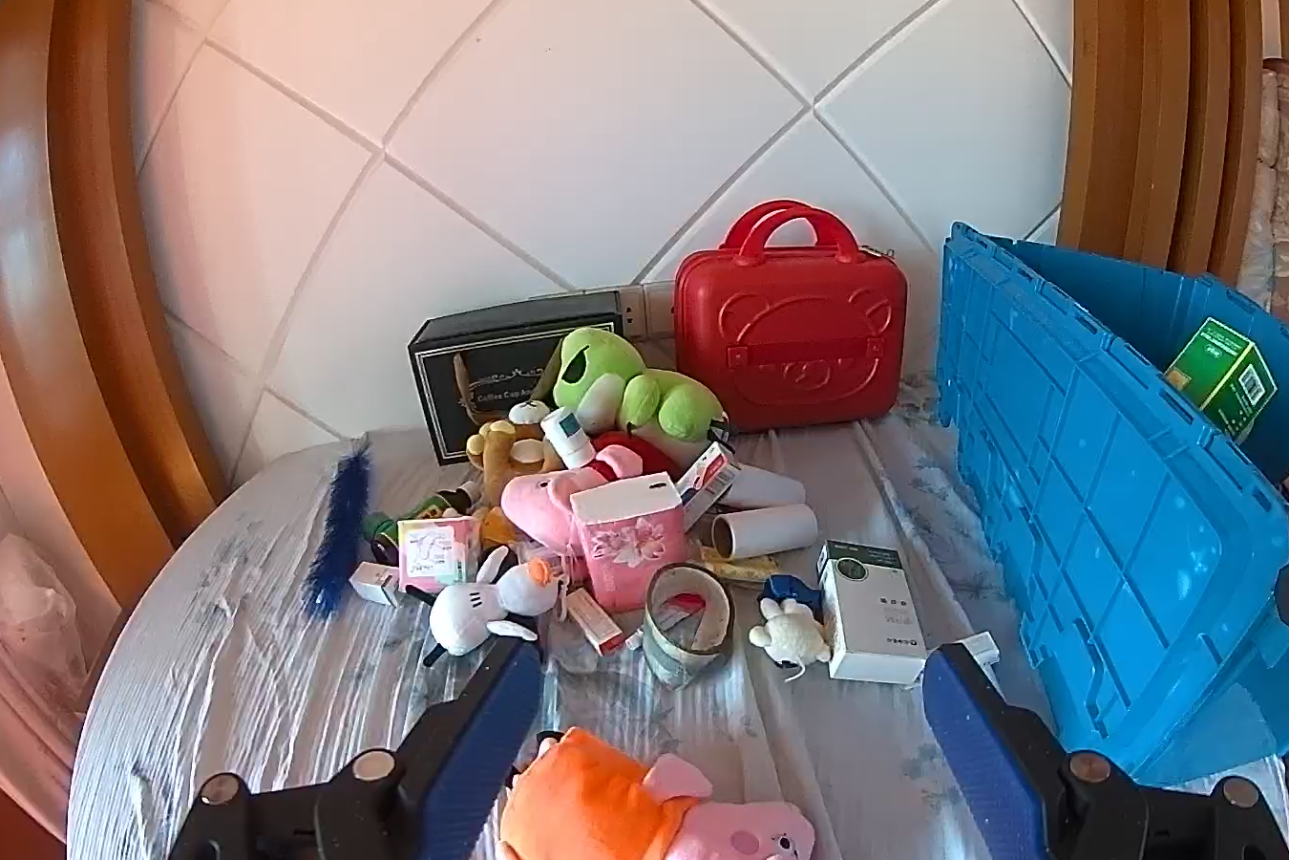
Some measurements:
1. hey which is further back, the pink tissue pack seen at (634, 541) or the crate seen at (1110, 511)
pink tissue pack
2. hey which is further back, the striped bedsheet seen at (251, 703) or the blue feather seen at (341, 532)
blue feather
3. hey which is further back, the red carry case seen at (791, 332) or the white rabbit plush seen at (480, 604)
red carry case
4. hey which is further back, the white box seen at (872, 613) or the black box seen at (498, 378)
black box
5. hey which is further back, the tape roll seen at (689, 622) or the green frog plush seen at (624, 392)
green frog plush
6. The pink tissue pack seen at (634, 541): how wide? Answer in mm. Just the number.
84
